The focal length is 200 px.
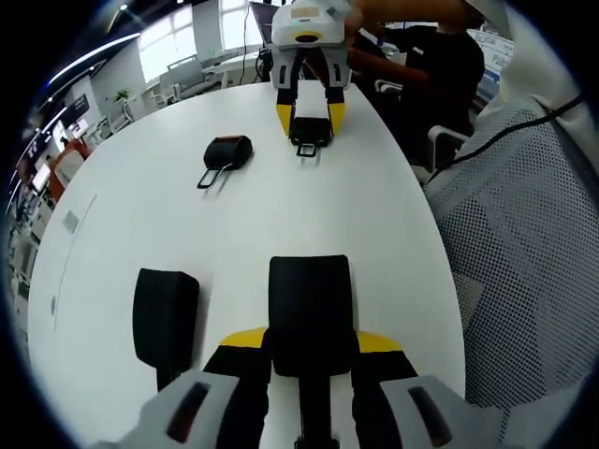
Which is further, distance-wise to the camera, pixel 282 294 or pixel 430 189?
pixel 430 189

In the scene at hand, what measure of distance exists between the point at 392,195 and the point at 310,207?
0.293 ft

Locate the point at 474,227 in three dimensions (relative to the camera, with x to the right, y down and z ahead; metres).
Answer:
(0.168, -0.011, 0.149)

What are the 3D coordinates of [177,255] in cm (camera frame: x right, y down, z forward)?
(-11.7, 1.6, 14.9)

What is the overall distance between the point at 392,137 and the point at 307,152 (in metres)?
0.15

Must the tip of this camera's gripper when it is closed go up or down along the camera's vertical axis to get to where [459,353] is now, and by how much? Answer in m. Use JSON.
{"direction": "down", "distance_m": 0.035}

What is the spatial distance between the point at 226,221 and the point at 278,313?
0.11 m

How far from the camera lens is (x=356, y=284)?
0.14 m

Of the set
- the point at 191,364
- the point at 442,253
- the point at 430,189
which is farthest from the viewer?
the point at 430,189

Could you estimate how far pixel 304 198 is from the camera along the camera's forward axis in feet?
0.61

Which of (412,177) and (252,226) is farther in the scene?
(412,177)

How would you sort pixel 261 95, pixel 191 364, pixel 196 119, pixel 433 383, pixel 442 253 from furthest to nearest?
pixel 261 95 > pixel 196 119 > pixel 442 253 > pixel 191 364 > pixel 433 383

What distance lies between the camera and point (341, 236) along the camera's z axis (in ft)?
0.54

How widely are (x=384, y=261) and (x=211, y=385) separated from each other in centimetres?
14.4

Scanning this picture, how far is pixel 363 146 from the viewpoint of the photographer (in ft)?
0.79

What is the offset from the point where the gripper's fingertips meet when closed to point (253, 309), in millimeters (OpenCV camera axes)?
(-42, -9, 14)

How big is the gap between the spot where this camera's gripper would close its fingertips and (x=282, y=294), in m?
0.04

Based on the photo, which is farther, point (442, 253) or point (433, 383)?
point (442, 253)

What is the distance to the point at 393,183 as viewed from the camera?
201 mm

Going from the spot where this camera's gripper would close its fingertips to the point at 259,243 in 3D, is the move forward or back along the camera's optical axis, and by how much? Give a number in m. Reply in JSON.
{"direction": "forward", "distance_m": 0.043}

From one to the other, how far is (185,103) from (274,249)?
1.955 ft

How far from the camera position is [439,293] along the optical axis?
0.14 m

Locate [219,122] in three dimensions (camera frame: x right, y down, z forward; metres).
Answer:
(-0.161, -0.211, 0.289)

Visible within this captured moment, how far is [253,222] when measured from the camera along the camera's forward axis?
0.17 metres

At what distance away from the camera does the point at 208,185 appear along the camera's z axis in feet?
0.61

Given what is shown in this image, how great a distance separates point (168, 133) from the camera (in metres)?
0.29

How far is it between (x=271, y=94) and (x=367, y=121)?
0.24 metres
